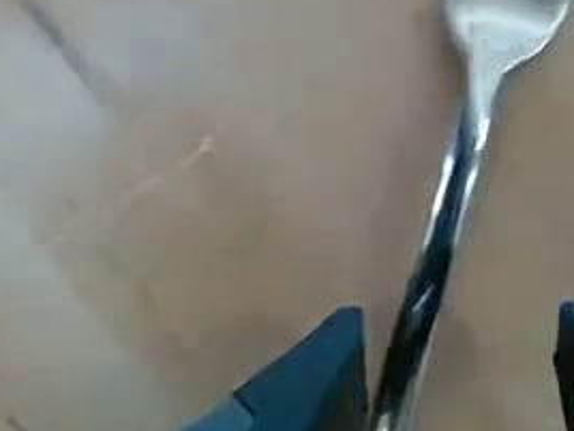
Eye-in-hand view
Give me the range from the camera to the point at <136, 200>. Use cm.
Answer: 12.7 centimetres
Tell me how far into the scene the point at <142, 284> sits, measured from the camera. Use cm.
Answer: 12.7 centimetres
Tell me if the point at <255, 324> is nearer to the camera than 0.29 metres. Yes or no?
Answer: yes
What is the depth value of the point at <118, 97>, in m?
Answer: 0.126 metres
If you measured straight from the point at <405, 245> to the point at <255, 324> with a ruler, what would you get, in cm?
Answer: 3.0 centimetres
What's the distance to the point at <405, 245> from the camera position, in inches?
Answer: 4.8 inches
